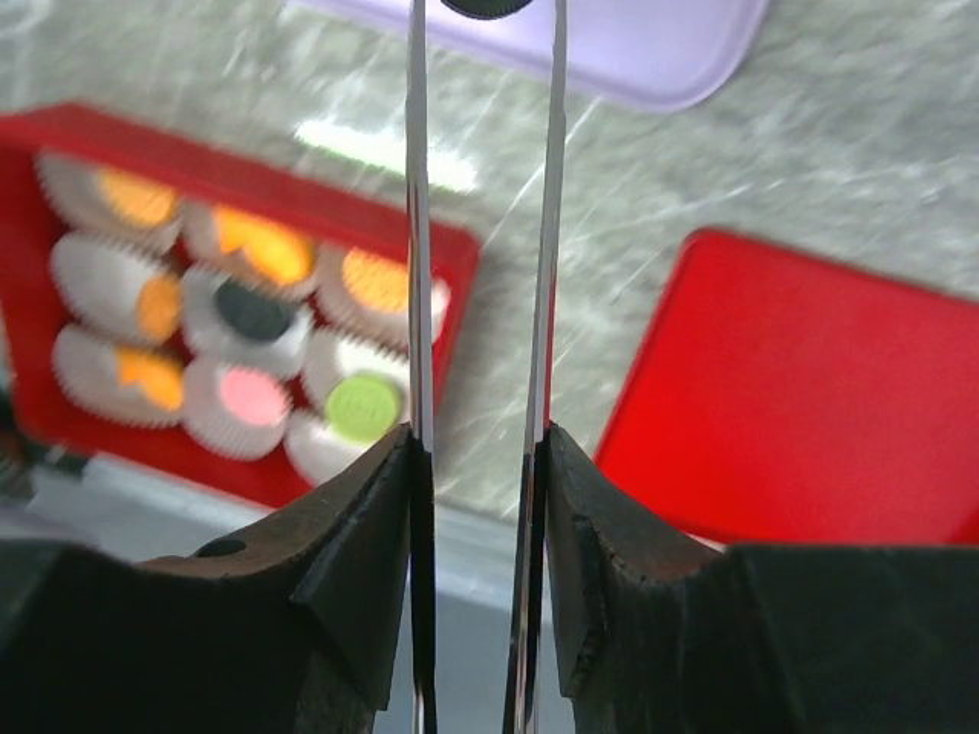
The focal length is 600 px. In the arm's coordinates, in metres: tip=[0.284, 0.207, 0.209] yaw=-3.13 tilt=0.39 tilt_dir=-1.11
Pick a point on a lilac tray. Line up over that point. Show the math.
Lilac tray: at (650, 54)
Where the gripper would land: (560, 213)
Gap right in the picture ≈ 0.038 m
Gap up in the picture ≈ 0.076 m
Picture right, in the arm's axes = (cos(yaw), sin(yaw)) = (cos(-3.13), sin(-3.13)) = (-1.000, -0.012)
Picture up, in the arm's axes = (-sin(yaw), cos(yaw)) = (0.012, -1.000)
Move = gap right × picture right + gap up × picture up = 0.038 × (-1.000, -0.012) + 0.076 × (0.012, -1.000) = (-0.037, -0.076) m
Target = tip + move = (0.284, 0.207) + (-0.037, -0.076) = (0.247, 0.131) m
Distance to move = √((-0.037)² + (-0.076)²) = 0.085 m
Lined up to begin with (within 0.02 m)? 0.085 ≥ 0.02, so no
